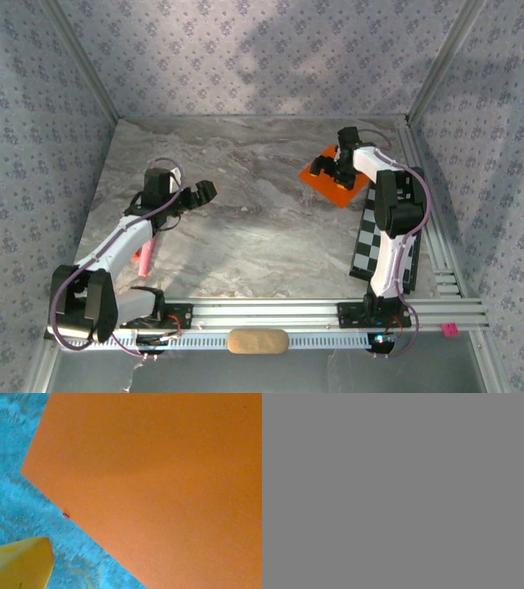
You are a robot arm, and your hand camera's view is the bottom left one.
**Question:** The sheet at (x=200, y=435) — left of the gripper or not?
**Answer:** No.

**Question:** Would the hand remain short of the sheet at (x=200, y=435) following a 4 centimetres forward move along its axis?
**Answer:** No.

